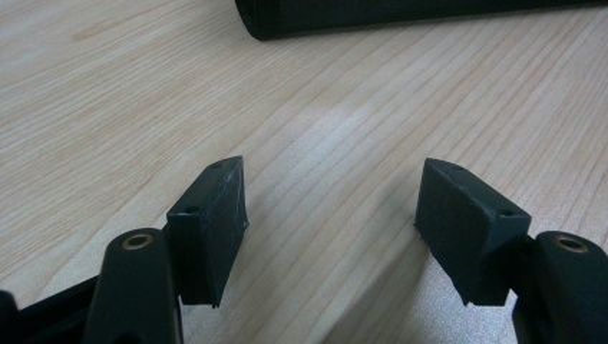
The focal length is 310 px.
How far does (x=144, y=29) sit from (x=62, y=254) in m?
0.111

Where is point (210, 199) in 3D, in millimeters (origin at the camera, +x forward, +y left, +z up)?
(70, 21, -6)

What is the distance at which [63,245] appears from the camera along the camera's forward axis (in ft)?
0.332

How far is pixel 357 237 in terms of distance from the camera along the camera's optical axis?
104 mm

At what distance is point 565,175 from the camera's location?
115 mm

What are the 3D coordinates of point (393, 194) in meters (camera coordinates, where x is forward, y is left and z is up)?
(0.111, -0.032, -0.008)

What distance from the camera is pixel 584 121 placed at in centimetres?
12.8

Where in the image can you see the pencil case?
(400, 15)

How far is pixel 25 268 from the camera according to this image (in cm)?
9.8

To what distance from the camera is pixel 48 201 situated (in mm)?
109

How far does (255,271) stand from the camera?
9.8 cm

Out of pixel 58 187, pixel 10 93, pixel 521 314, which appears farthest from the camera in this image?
pixel 10 93

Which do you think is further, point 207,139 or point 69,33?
point 69,33

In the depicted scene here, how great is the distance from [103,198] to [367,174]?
95mm

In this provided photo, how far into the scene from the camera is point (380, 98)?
0.435 ft

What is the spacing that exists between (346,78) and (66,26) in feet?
0.461

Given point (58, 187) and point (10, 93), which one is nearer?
point (58, 187)
